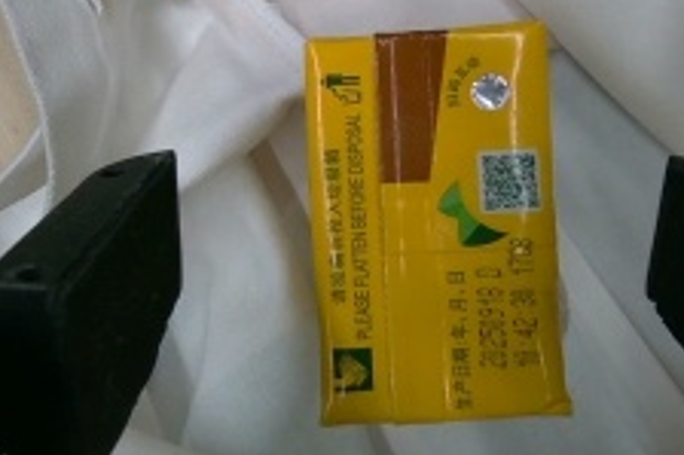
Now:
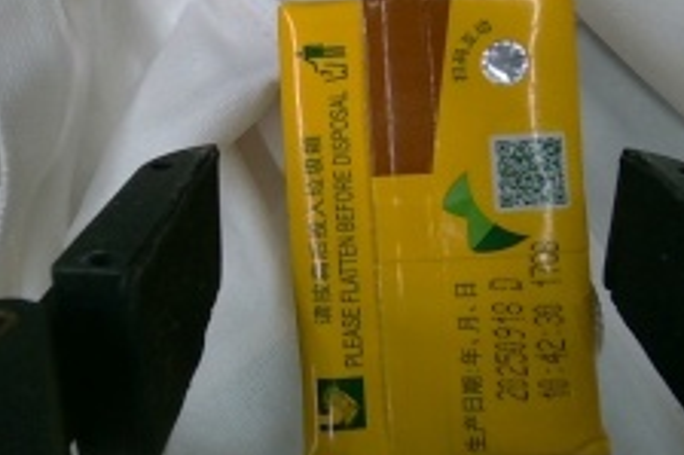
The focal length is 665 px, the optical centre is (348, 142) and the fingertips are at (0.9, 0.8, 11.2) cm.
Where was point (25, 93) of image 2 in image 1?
[69, 105]
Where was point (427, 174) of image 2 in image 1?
[425, 182]
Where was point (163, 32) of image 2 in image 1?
[184, 50]
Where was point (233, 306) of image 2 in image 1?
[245, 299]
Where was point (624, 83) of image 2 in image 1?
[600, 104]
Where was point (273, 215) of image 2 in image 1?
[282, 217]
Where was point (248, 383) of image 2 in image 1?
[259, 369]
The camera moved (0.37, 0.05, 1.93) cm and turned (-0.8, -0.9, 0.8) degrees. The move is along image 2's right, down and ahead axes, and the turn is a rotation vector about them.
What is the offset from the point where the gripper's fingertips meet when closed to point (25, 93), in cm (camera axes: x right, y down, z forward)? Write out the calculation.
Same point in image 1: (69, 105)
Lens distortion: small
With the camera's turn undone = (69, 105) rotated by (0.8, 0.9, -0.8) degrees = (80, 100)
Parallax in x = 80 − 25 = 55 px
Pixels from centre = 80 − 348 = -268 px
Depth = (focal length × move right − pixels from centre × move ahead) ÷ parallax = (665 × 0.37 − (-268) × 1.93) ÷ 55 = (246.05 − (-517.24)) ÷ 55 = 763.29 ÷ 55 = 13.9 cm
Right of the camera = (x − centre x) × depth ÷ focal length = (25 − 348) × 13.9 ÷ 665 = -6.8 cm
Down from the camera = (y − centre y) × depth ÷ focal length = (93 − 142) × 13.9 ÷ 665 = -1.0 cm
Offset = (right, down, depth) − fingertips = (-6.8, -1.0, 13.9) − (0.9, 0.8, 11.2) = (-7.7, -1.8, 2.7) cm
Would closing now pinch that exact spot? no
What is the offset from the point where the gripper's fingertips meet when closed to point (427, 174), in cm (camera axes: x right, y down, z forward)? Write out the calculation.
Same point in image 1: (425, 182)
Lens distortion: small
With the camera's turn undone = (425, 182) rotated by (0.8, 0.9, -0.8) degrees = (436, 172)
Parallax in x = 436 − 427 = 9 px, too small to triangulate
Depth by eye ≈ 8.6 cm
Right of the camera = (x − centre x) × depth ÷ focal length = (427 − 348) × 8.6 ÷ 665 = 1.0 cm
Down from the camera = (y − centre y) × depth ÷ focal length = (174 − 142) × 8.6 ÷ 665 = 0.4 cm
Offset = (right, down, depth) − fingertips = (1.0, 0.4, 8.6) − (0.9, 0.8, 11.2) = (0.1, -0.4, -2.6) cm
Would closing now pinch that exact spot? maybe
